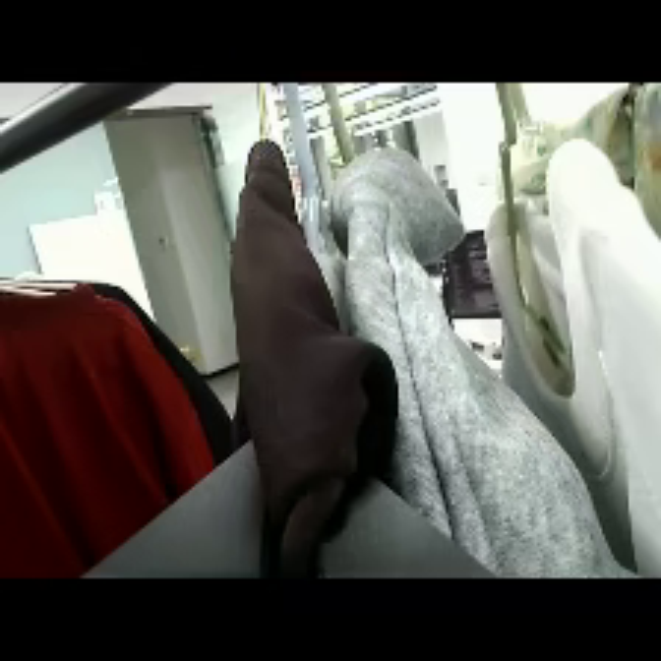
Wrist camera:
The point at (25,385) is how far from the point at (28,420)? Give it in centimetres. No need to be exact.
~4 centimetres
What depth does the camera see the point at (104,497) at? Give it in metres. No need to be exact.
~0.87 metres
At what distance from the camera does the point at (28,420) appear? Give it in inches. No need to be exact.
~32 inches
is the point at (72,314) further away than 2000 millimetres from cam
no
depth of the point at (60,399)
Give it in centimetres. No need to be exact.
~85 centimetres
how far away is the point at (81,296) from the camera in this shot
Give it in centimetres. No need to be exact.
~91 centimetres
